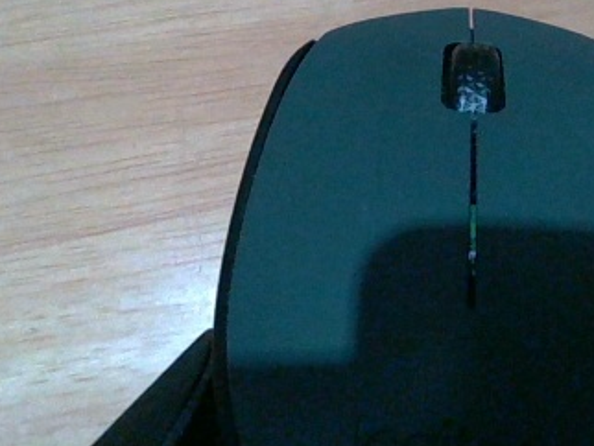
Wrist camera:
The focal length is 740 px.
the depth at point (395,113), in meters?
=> 0.089
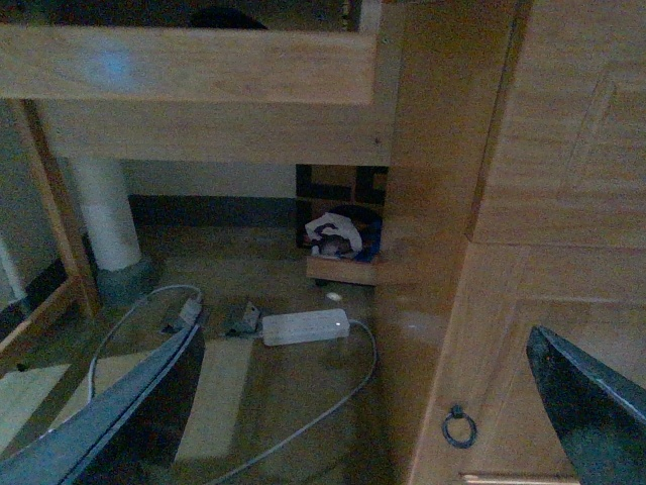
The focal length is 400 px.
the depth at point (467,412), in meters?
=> 0.479
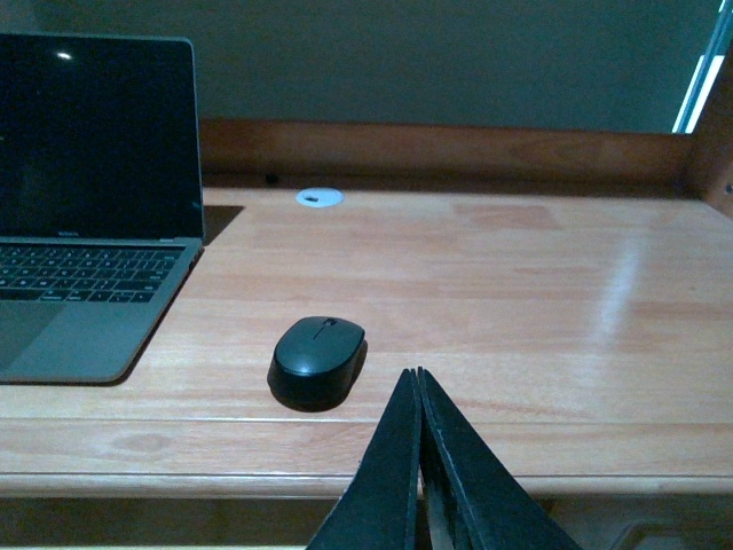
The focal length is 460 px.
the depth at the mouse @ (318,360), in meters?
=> 0.307
